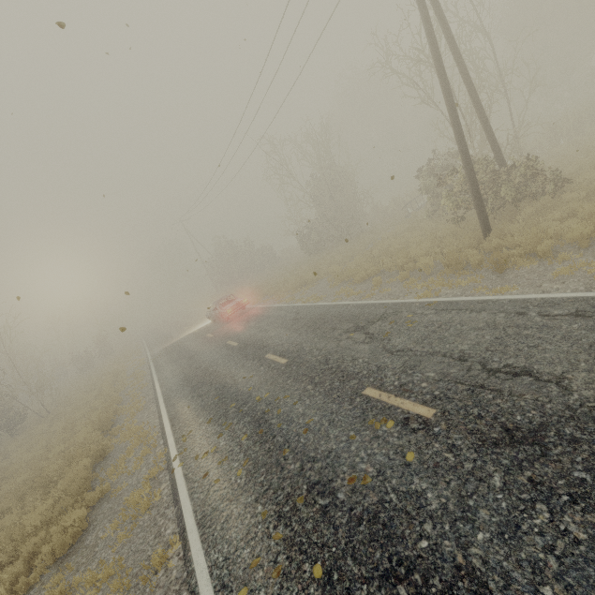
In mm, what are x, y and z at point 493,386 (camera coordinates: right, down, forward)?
(2819, 1279, 4323)

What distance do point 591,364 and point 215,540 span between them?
5738mm

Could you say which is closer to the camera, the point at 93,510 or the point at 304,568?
the point at 304,568

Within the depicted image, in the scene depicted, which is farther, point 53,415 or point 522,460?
point 53,415

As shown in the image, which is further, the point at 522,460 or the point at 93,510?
the point at 93,510

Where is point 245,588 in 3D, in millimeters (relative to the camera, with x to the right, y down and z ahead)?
(-618, 3432, 3539)

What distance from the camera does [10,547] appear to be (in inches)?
273

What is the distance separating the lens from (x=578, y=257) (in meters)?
6.79

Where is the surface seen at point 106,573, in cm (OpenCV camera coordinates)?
(-319, 462, 502)

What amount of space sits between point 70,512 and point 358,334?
7781mm

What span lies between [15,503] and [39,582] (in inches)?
188

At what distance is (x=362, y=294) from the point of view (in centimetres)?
1193

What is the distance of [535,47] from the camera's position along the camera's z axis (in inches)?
1132

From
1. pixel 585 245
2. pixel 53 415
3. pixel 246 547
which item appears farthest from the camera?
pixel 53 415

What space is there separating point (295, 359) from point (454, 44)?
38.7 feet

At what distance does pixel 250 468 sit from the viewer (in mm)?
5380

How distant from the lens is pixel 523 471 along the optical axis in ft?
10.3

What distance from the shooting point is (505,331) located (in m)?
5.35

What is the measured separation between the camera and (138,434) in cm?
1020

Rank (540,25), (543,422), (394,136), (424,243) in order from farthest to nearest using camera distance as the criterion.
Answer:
1. (394,136)
2. (540,25)
3. (424,243)
4. (543,422)

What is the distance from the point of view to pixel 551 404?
12.0 feet
